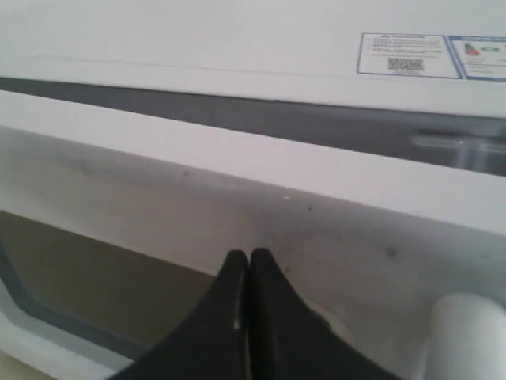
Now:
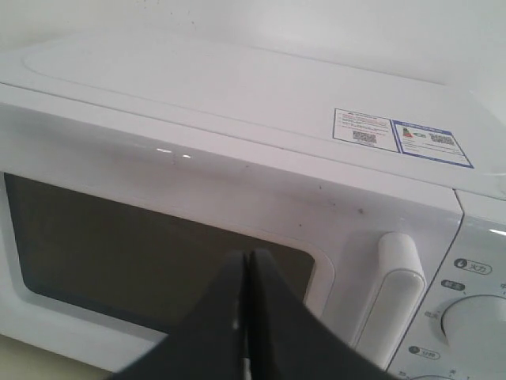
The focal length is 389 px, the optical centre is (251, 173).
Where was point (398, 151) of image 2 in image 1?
[458, 77]
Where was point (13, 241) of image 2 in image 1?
out of view
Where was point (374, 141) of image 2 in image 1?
[420, 68]
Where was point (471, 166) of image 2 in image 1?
out of view
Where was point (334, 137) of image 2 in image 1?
[360, 71]
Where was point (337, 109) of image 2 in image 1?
[366, 34]
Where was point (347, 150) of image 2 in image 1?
[378, 86]
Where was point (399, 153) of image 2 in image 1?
[461, 79]
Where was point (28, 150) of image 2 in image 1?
out of view
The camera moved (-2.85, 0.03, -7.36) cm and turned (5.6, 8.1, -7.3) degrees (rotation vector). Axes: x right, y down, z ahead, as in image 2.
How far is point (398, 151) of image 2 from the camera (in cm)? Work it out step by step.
In image 1: (458, 77)
Lens distortion: small
Corrected for the turn = (458, 77) rotated by (-5.6, -8.1, 7.3) degrees = (397, 143)
Disparity in y = 143 − 151 = -8 px, too small to triangulate
Estimated depth ≈ 26.3 cm
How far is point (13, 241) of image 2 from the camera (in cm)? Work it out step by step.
In image 1: out of view, so can't triangulate
Estimated depth ≈ 32.2 cm
